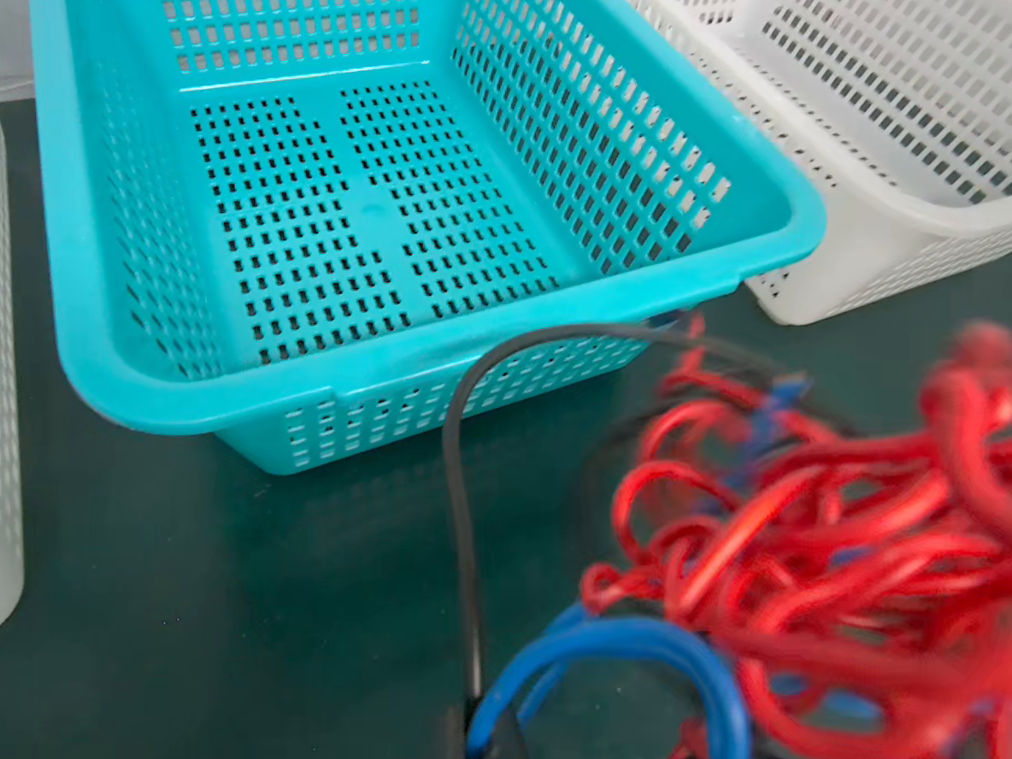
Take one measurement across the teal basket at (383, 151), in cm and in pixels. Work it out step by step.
Actual span ≈ 26.5 cm
Edges: (45, 197), (818, 197)
Span in pixels = 818 - 45 = 773 px
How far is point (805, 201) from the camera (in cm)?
21.7
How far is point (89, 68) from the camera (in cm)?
22.6
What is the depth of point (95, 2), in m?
0.280
